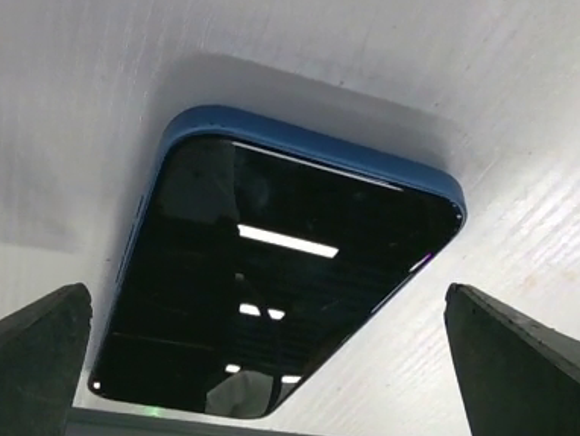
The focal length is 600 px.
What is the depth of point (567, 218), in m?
0.152
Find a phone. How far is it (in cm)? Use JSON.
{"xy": [275, 234], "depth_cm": 14.1}
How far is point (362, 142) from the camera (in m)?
0.131
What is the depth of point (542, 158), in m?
0.135
